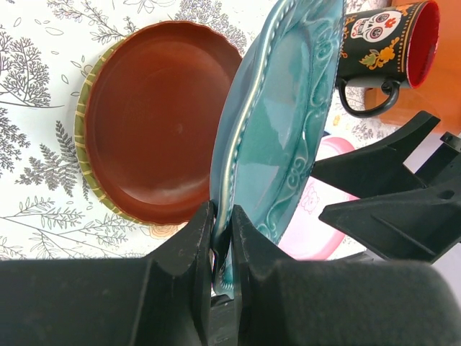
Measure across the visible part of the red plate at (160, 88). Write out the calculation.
Physical size ≈ 15.8 cm
Opposite edges: (132, 216), (178, 21)
Size in the image = √((178 − 132)² + (216 − 21)²) = 200 px
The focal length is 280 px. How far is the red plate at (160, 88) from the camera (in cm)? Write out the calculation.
Depth = focal length × physical size / size in the image = 280 × 15.8 / 200 = 22.1 cm
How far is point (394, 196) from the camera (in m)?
0.198
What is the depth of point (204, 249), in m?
0.089
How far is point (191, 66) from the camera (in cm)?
25.0
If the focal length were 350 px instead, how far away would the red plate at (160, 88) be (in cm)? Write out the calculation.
Depth = focal length × physical size / size in the image = 350 × 15.8 / 200 = 27.6 cm
